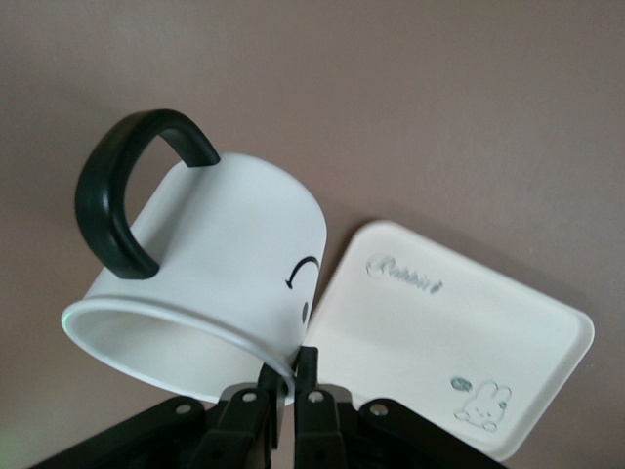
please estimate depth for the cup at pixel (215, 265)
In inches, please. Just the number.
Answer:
5.3
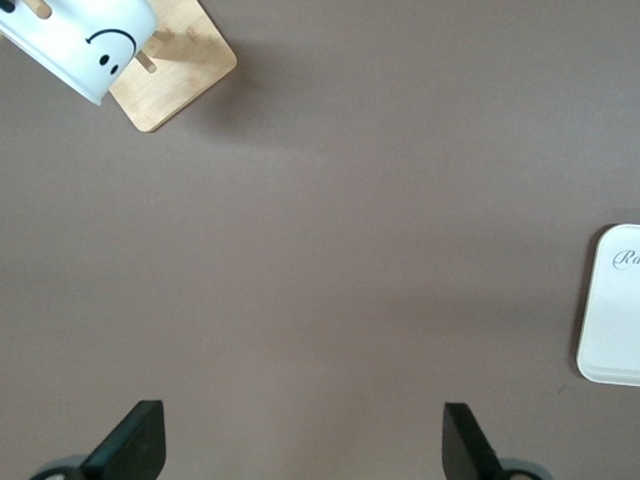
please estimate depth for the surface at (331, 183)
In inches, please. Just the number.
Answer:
24.9
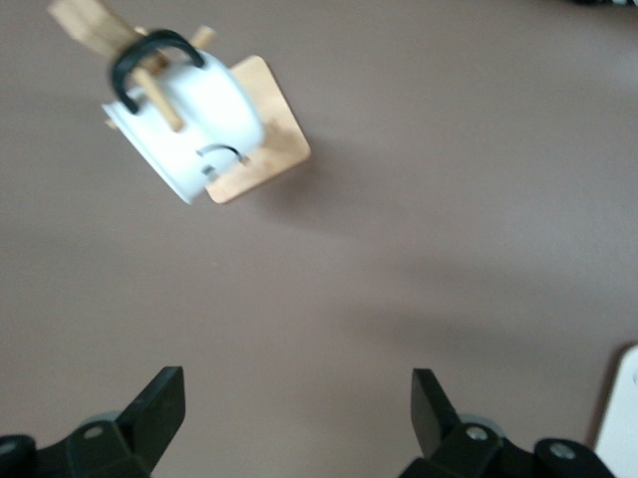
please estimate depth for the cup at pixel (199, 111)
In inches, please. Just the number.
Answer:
10.8
